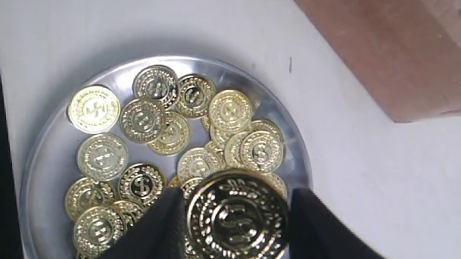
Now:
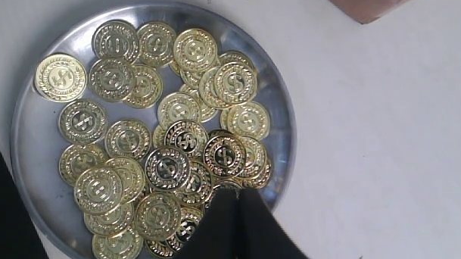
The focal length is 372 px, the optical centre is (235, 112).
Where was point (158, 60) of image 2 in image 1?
[192, 112]
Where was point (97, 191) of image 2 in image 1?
[97, 232]
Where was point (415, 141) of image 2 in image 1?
[426, 254]
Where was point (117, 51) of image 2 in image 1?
[156, 94]
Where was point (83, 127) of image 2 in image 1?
[102, 162]
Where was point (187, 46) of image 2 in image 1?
[223, 105]
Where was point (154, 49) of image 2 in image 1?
[191, 101]
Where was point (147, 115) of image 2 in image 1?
[167, 164]
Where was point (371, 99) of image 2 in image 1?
[391, 200]
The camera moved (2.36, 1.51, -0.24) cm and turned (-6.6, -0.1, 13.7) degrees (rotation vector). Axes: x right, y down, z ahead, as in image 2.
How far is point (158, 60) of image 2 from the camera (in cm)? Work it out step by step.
In image 1: (192, 112)
Lens distortion: small
Corrected for the turn = (192, 112) rotated by (6.6, 0.1, -13.7) degrees = (189, 80)
Shift in x = 189 - 158 = 31 px
Pixels from centre = 189 - 235 = -46 px
Depth = (focal length · move right - pixels from centre · move ahead) / shift = (372 · 2.36 - (-46) · (-0.24)) / 31 = (877.92 - 11.04) / 31 = 866.88 / 31 = 28.0 cm
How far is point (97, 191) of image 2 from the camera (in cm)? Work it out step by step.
In image 1: (97, 232)
Lens distortion: small
Corrected for the turn = (97, 232) rotated by (6.6, 0.1, -13.7) degrees = (129, 214)
Shift in x = 129 - 97 = 32 px
Pixels from centre = 129 - 235 = -106 px
Depth = (focal length · move right - pixels from centre · move ahead) / shift = (372 · 2.36 - (-106) · (-0.24)) / 32 = (877.92 - 25.44) / 32 = 852.48 / 32 = 26.6 cm
